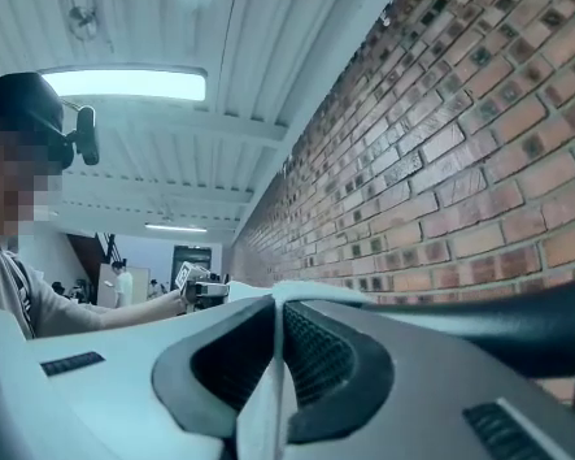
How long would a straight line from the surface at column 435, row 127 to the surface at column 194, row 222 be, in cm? 420.5 cm
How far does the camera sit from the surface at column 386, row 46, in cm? 48.7 cm
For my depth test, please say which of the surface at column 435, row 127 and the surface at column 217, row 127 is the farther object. the surface at column 217, row 127
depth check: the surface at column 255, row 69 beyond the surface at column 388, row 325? yes
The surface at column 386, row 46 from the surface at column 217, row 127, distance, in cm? 136.4 cm
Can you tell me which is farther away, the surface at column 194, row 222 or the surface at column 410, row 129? the surface at column 194, row 222
